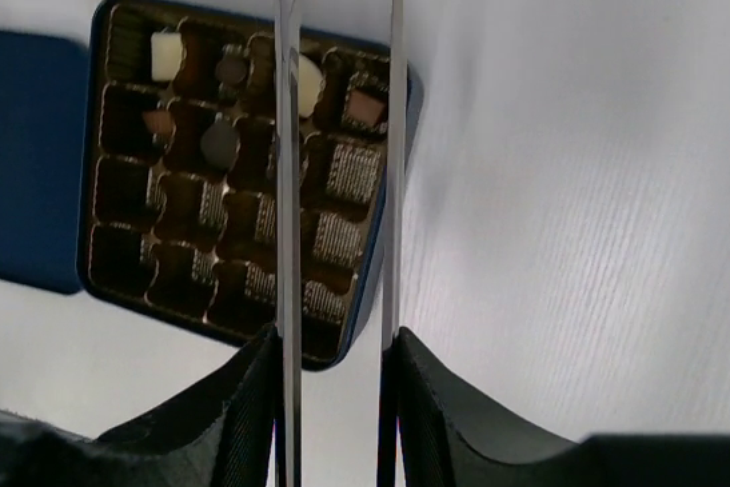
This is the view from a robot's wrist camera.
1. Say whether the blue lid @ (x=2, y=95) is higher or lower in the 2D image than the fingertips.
higher
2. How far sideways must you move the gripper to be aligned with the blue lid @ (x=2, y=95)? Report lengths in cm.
left 25.1
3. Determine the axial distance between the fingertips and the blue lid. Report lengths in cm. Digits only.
26.0
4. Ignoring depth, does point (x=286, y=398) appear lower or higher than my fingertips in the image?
lower
